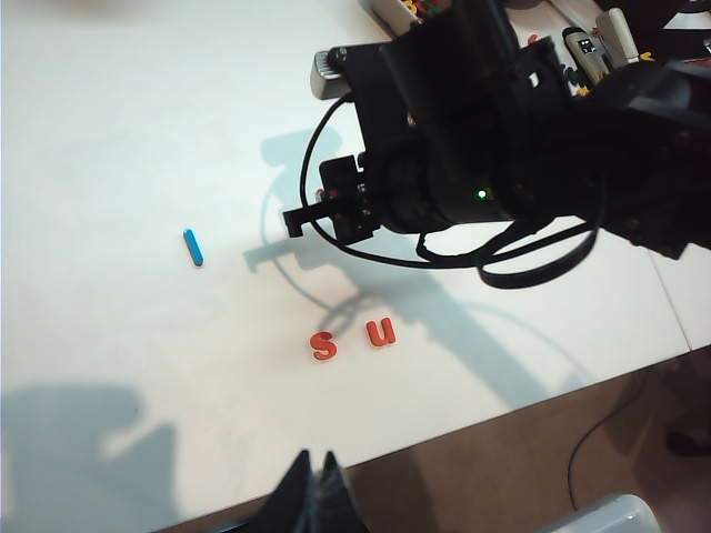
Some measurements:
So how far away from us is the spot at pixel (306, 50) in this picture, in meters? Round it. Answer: 0.53 meters or so.
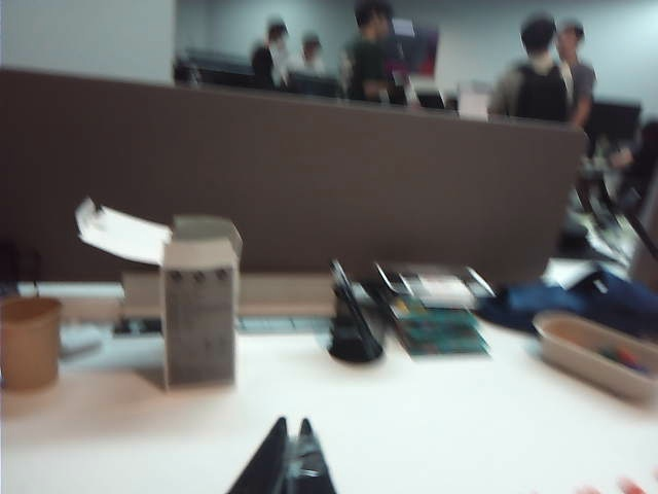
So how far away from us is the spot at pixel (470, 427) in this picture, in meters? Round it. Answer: 0.54 meters or so.
